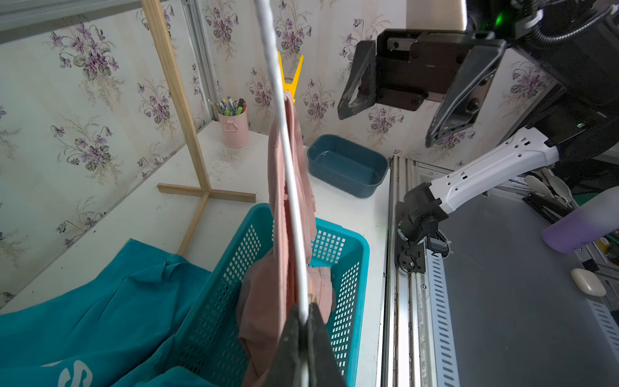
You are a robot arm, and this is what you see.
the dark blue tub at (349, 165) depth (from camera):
752 millimetres.
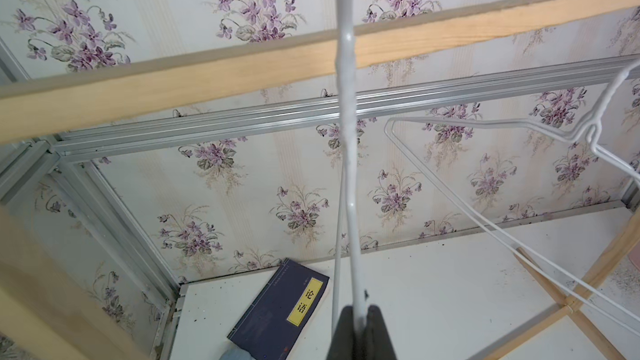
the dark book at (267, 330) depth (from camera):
585 millimetres.
